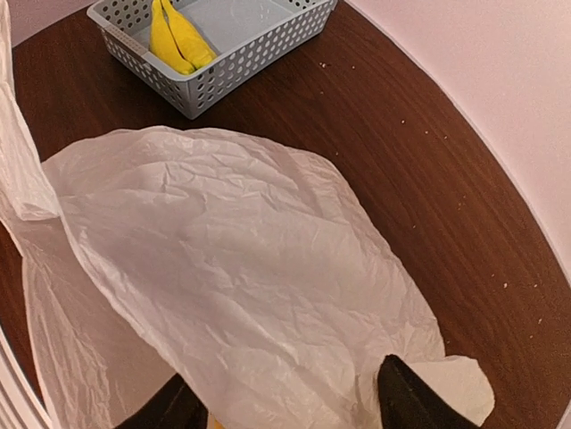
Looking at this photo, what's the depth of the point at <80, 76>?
about 0.317 meters
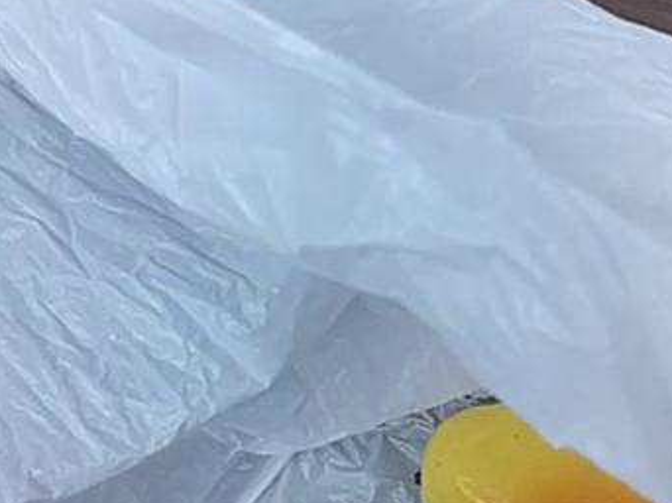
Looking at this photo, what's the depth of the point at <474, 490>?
about 0.162 meters
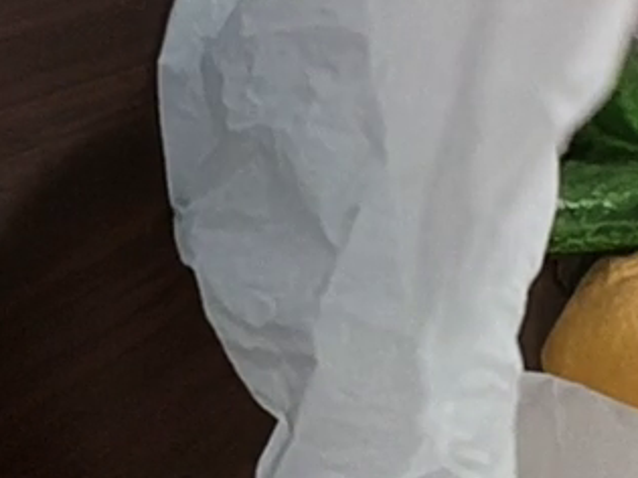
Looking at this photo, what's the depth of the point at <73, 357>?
about 0.167 meters
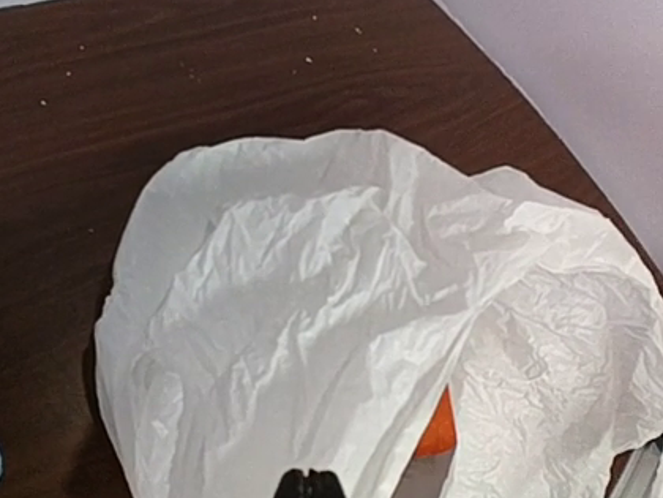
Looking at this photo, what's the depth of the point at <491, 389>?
about 0.285 meters
